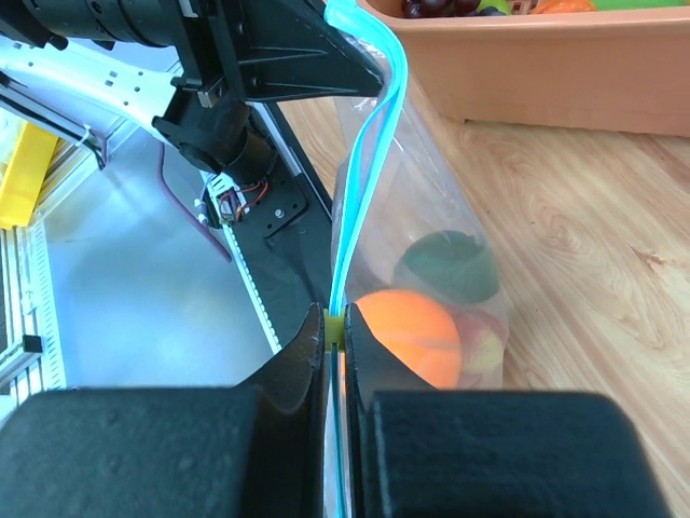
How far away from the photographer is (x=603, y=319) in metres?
0.33

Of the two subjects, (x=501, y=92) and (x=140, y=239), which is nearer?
(x=501, y=92)

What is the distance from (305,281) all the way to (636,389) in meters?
0.31

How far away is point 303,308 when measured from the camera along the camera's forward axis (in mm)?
457

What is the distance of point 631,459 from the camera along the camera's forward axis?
1.20 inches

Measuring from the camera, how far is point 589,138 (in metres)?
0.37

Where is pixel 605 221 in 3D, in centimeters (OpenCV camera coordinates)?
(22.5, -3.0, 35.1)

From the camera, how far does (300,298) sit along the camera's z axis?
0.46m

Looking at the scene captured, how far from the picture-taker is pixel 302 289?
18.27 inches

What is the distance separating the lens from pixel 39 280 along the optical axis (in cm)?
71.2

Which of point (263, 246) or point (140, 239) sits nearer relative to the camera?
point (263, 246)

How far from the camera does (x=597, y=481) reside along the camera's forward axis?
2.9cm

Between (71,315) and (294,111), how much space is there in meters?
0.47

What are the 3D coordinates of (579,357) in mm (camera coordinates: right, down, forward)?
(192, 81, 333)

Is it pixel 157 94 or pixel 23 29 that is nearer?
pixel 23 29

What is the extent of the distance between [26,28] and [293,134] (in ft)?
1.04

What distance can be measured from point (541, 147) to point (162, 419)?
429 mm

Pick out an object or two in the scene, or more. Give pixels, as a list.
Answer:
- dark green fruit (447, 264)
